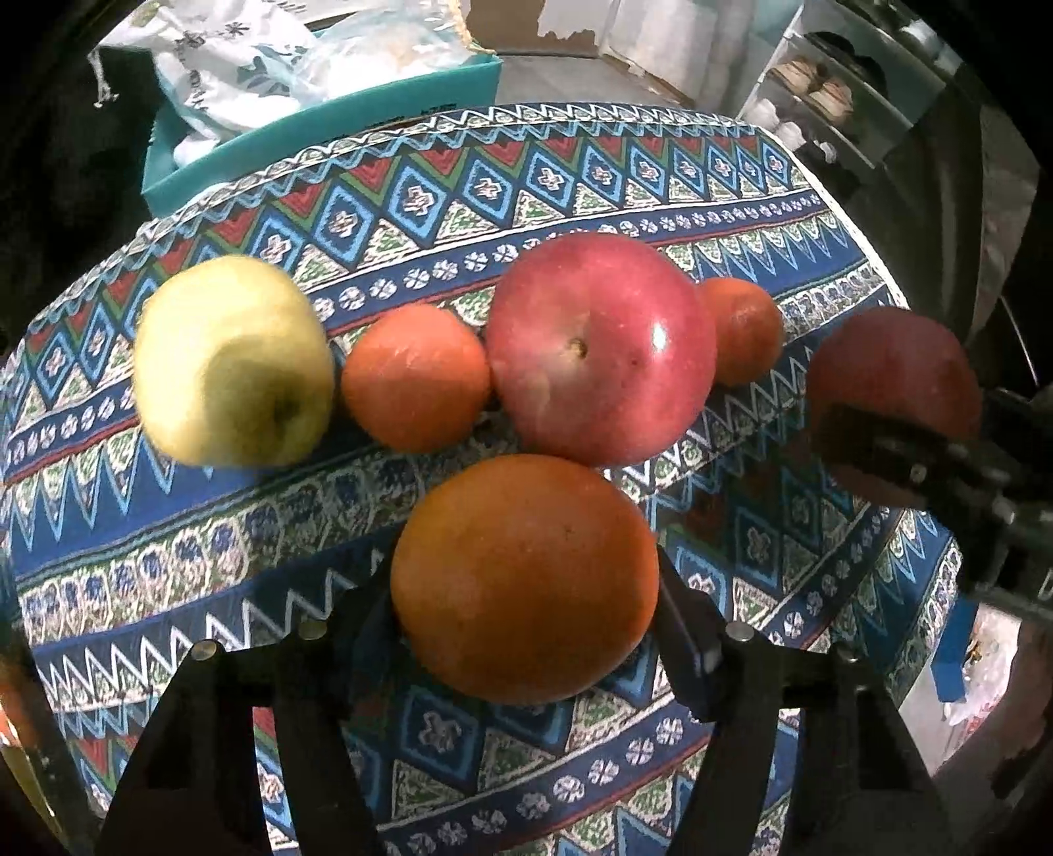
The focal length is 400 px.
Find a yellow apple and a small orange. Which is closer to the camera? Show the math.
Yellow apple: at (234, 363), depth ~ 7.9 cm
Small orange: at (415, 379), depth ~ 10.7 cm
Depths: 7.9 < 10.7
Closer to the camera: yellow apple
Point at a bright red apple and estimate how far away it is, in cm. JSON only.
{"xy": [599, 349], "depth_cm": 9.8}
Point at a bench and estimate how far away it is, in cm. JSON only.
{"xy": [757, 198], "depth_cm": 21.6}
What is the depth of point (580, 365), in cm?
10.1
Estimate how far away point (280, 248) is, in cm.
14.2
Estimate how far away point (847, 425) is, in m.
0.085
